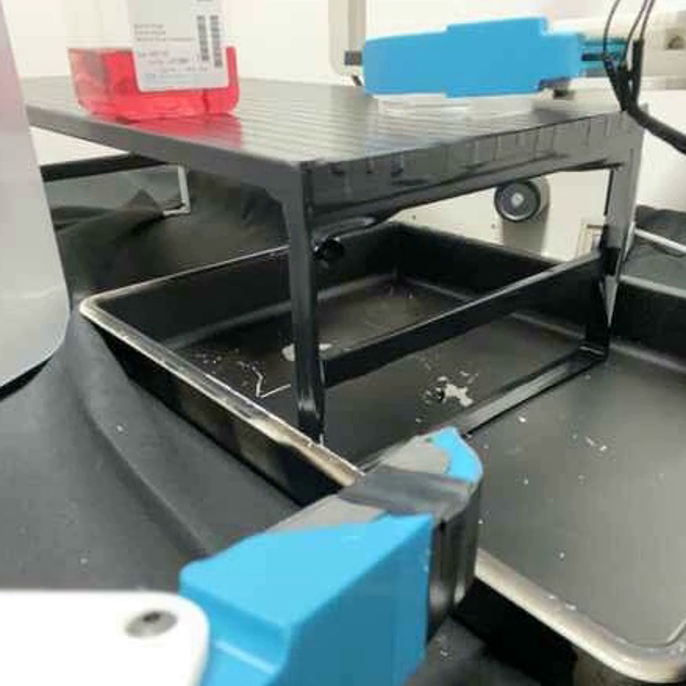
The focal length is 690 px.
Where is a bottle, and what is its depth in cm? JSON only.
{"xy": [149, 57], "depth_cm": 34.6}
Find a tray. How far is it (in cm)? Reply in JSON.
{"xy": [652, 489], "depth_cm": 32.5}
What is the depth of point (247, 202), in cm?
79.3
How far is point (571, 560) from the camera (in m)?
0.285
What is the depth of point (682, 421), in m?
0.376
